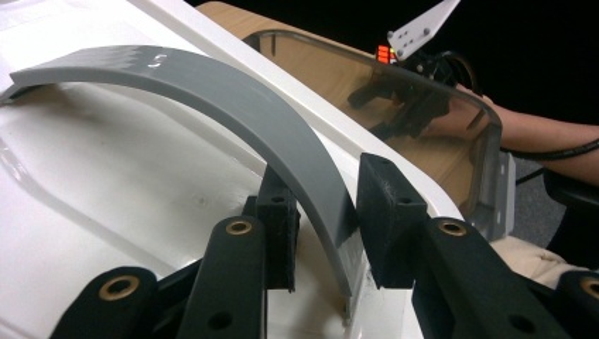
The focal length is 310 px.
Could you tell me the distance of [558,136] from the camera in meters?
0.366

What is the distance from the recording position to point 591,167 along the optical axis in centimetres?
36.6

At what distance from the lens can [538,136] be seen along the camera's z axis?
1.211ft

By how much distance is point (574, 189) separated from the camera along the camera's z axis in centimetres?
38.4

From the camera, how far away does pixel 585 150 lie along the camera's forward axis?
0.357 m

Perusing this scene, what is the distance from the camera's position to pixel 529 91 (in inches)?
38.55

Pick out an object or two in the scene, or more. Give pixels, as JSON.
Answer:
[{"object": "grey handle", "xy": [233, 99]}]

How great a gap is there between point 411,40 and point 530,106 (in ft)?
3.164

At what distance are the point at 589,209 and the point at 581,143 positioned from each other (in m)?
0.084

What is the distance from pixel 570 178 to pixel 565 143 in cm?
6.1

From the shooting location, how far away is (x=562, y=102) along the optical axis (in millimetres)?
971

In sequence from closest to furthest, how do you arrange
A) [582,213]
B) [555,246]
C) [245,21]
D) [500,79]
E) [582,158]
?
[582,158], [582,213], [555,246], [245,21], [500,79]

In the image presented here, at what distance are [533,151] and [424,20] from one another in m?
0.220

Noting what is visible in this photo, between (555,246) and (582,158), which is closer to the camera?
(582,158)

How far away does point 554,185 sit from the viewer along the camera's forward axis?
39.6cm

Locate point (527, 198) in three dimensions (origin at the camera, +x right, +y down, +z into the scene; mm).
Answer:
(827, 104, 1103)

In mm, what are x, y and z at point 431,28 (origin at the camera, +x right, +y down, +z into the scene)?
(133, -142, 307)

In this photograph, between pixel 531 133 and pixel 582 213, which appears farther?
pixel 582 213
